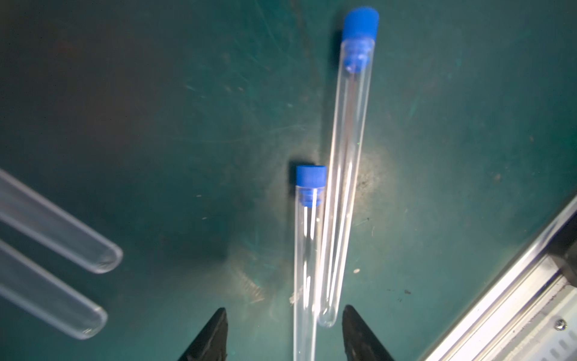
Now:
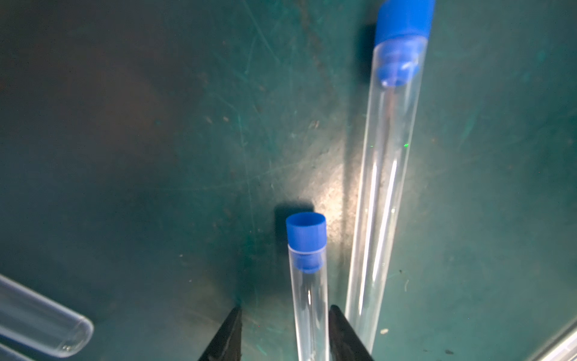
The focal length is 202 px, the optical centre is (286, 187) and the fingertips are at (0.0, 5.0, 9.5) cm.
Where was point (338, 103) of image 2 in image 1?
[322, 84]
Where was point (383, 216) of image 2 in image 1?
[348, 171]
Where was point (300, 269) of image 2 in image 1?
[304, 205]
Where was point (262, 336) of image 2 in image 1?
[259, 271]
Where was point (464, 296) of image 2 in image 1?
[417, 242]
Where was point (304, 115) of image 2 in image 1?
[298, 91]
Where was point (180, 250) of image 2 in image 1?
[199, 191]
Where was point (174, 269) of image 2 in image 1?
[192, 207]
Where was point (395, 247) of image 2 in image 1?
[362, 198]
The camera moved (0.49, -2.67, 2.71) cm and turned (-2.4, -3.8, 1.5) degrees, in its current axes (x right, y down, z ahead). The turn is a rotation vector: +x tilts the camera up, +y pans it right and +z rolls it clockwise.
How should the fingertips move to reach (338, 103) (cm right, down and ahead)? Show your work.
Same point in image 1: (322, 84)
Lens distortion: small, but non-square pixels can throw off triangulation
Estimated depth: about 7.7 cm
Right of the camera: about 2.0 cm
Down from the camera: about -3.0 cm
Offset = (right, down, depth) - fingertips = (2.0, -3.0, 7.7) - (0.0, 5.0, 9.5) = (2.0, -8.0, -1.8) cm
If I closed now, would that point be between the fingertips? no
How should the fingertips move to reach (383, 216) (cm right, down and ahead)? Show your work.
Same point in image 1: (348, 171)
Lens distortion: small
Corrected for the turn = (348, 171) rotated by (2.4, 3.8, -1.5) degrees = (363, 160)
Disparity in y = 160 - 216 = -56 px
Pixels from centre = 160 - 187 = -27 px
Depth = (focal length * move down - pixels from centre * move ahead) / disparity = (202 * (-2.67) - (-27) * 2.71) / (-56) = (-539.34 - (-73.17)) / (-56) = -466.17 / (-56) = 8.3 cm
Right of the camera = (x - centre x) * depth / focal length = (383 - 286) * 8.3 / 202 = 4.0 cm
Down from the camera = (y - centre y) * depth / focal length = (216 - 187) * 8.3 / 202 = 1.2 cm
Offset = (right, down, depth) - fingertips = (4.0, 1.2, 8.3) - (0.0, 5.0, 9.5) = (4.0, -3.8, -1.2) cm
If I closed now, would that point be between the fingertips? no
